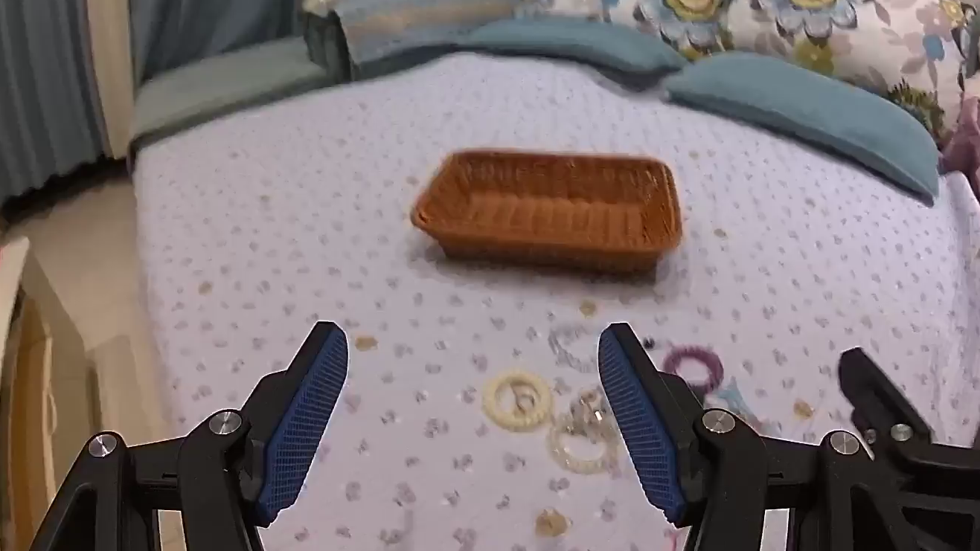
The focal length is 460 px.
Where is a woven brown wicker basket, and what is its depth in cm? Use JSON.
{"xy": [591, 212], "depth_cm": 57.0}
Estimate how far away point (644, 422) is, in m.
0.08
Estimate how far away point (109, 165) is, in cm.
185.3
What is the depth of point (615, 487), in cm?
26.5
